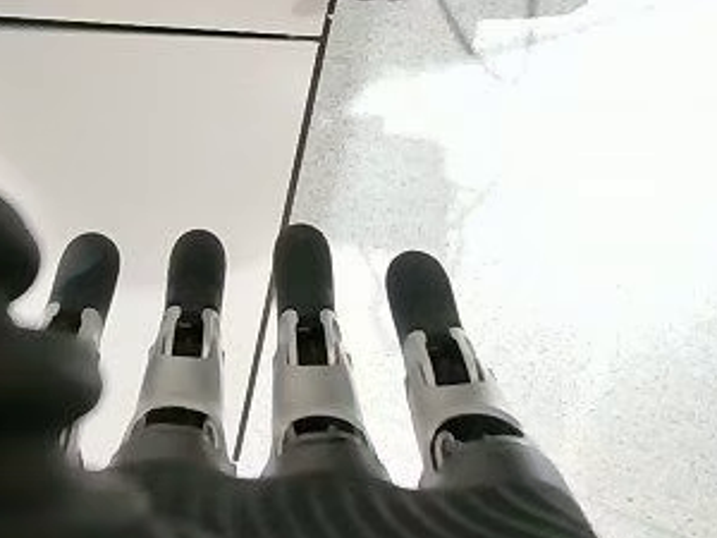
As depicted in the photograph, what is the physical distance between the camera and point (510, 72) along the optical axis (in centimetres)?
59.6

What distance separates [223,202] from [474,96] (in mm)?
252

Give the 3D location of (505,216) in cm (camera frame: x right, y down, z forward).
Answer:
(11.3, -4.4, 62.9)

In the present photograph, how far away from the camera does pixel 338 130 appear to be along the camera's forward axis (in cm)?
63.1

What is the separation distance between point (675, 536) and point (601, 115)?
0.314 meters

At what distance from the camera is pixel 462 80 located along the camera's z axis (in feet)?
1.985

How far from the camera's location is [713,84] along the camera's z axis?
0.570 m

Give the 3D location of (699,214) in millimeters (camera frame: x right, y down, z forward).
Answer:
(236, -46, 598)

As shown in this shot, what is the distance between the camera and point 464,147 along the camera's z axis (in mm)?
620

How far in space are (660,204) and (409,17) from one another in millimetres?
226

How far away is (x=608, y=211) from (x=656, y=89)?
96 millimetres

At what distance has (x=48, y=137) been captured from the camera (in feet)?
0.850

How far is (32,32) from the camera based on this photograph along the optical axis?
0.231 metres

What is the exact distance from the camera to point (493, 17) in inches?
23.03

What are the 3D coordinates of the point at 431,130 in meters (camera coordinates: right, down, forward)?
(0.059, -0.112, 0.621)

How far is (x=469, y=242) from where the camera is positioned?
641 mm
